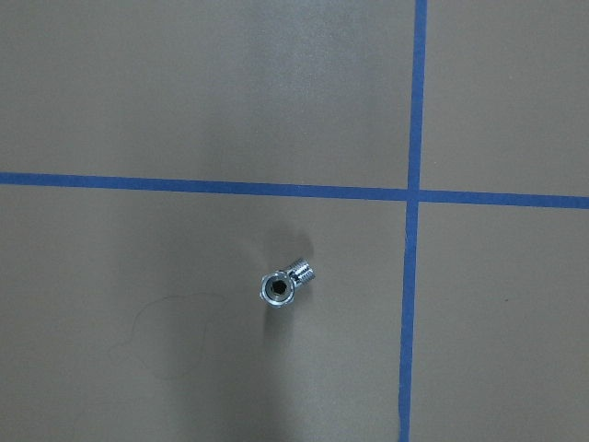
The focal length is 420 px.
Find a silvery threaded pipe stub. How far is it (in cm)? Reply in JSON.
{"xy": [281, 284], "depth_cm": 31.1}
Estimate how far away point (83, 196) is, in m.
0.358
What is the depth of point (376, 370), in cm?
35.2
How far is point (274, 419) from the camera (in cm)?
35.2
